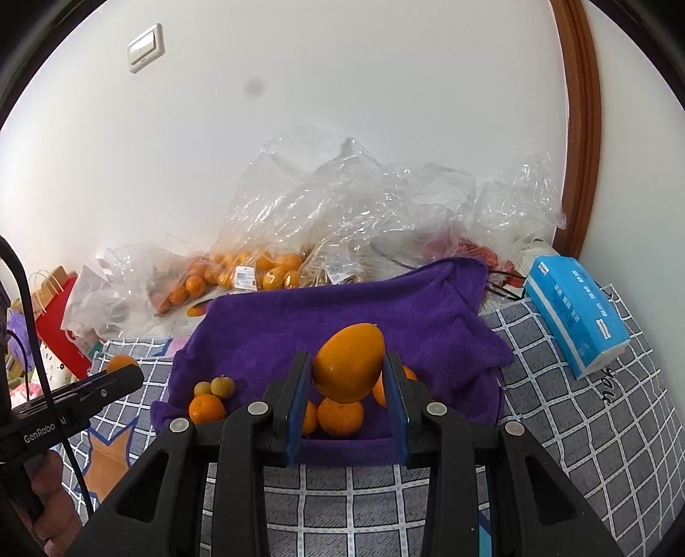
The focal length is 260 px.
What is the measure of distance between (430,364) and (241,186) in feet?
1.129

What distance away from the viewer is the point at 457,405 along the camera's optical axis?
0.210 meters

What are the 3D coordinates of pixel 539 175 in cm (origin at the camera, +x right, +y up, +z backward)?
(29.9, 18.2, -30.0)

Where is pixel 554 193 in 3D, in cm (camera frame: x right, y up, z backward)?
(32.5, 15.4, -29.8)

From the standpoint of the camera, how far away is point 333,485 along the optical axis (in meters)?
0.187

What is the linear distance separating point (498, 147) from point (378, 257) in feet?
0.999

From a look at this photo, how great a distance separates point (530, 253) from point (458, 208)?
0.232 m

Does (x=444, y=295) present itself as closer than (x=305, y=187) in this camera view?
Yes

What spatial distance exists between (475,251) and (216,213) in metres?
0.456

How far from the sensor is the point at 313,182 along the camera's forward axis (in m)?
0.377

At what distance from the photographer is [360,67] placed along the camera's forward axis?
0.956ft

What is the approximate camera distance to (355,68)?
0.958ft

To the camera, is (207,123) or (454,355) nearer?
(454,355)

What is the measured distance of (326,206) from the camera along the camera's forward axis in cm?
37.2

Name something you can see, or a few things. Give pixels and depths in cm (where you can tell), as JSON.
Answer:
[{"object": "red paper bag", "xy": [57, 332]}, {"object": "blue tissue pack", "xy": [574, 317]}, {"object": "purple towel", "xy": [343, 309], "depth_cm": 34.4}]

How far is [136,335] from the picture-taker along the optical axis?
0.366m

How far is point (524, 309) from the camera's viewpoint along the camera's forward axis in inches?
11.08

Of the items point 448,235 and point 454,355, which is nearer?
point 454,355
